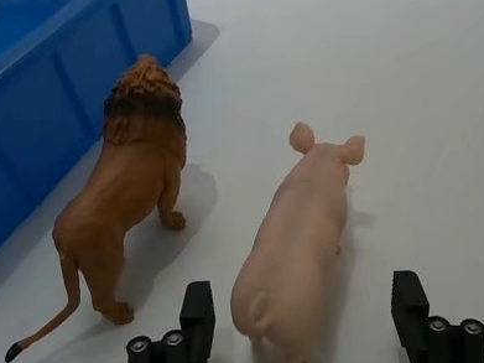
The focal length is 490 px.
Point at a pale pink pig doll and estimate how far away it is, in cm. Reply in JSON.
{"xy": [279, 300], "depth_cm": 15.0}
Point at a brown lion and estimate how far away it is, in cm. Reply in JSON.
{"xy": [135, 179], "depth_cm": 18.1}
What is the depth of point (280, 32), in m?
0.33
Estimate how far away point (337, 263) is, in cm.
20.8
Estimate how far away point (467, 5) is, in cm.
34.2
